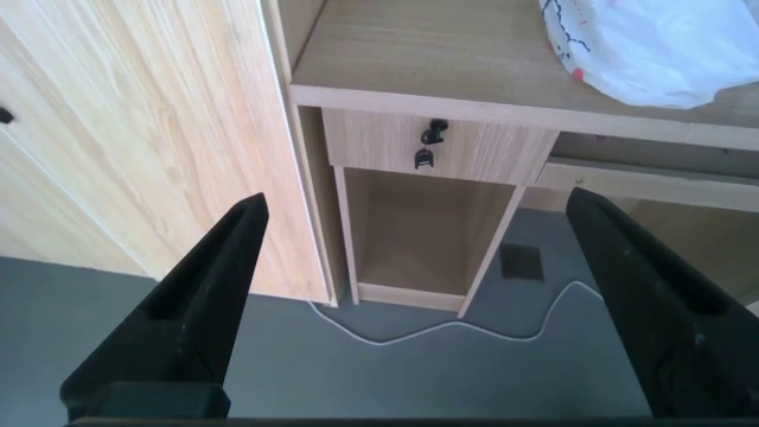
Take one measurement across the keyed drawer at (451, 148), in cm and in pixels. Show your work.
Actual span ≈ 27.4 cm
Endpoints: (326, 136), (546, 158)
Apparent span = sqrt((546 - 326)^2 + (158 - 136)^2) = 221 px
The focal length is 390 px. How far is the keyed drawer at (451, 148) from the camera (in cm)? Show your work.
Depth = focal length * actual span / apparent span = 390 * 27.4 / 221 = 48.4 cm
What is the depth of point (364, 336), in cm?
95.6
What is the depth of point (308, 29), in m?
0.467
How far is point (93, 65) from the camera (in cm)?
43.3
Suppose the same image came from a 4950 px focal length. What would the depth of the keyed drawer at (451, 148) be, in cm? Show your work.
Depth = focal length * actual span / apparent span = 4950 * 27.4 / 221 = 613.7 cm
